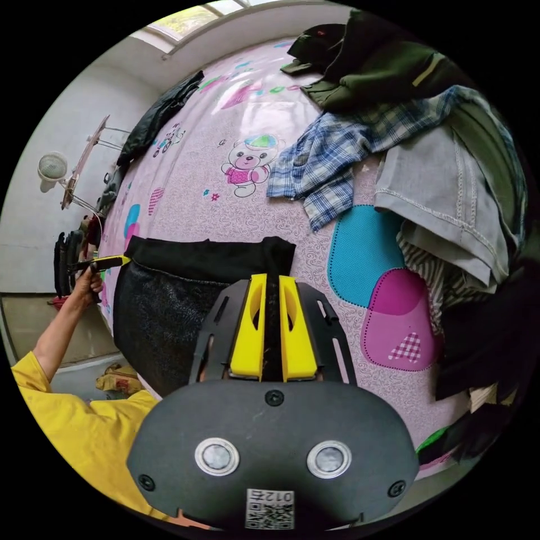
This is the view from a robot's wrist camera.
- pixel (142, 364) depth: 25.5 cm
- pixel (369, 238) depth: 15.3 cm
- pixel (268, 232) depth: 19.5 cm
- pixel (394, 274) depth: 14.1 cm
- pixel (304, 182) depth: 16.9 cm
